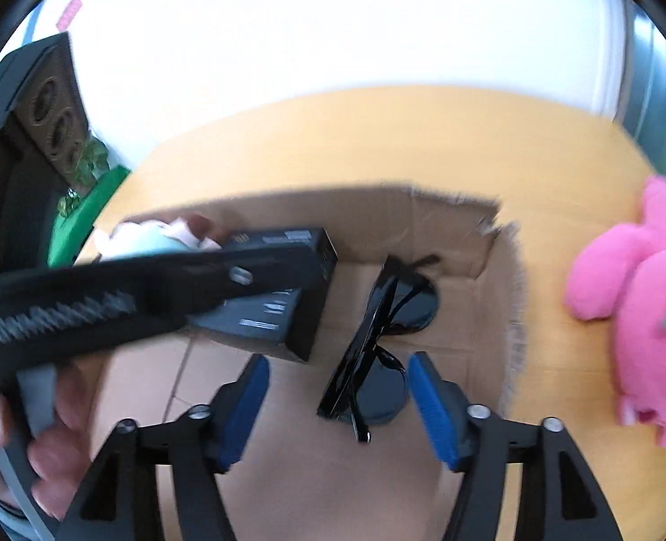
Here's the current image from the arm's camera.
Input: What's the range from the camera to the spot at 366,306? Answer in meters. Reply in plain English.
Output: That's 0.223 m.
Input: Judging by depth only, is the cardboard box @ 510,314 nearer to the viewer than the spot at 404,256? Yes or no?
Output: Yes
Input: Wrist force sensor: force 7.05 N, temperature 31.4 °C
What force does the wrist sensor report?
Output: 7.05 N
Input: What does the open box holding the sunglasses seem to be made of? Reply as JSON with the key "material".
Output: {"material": "cardboard"}
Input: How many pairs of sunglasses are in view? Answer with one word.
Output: One
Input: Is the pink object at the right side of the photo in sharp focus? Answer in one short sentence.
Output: No, it looks blurry.
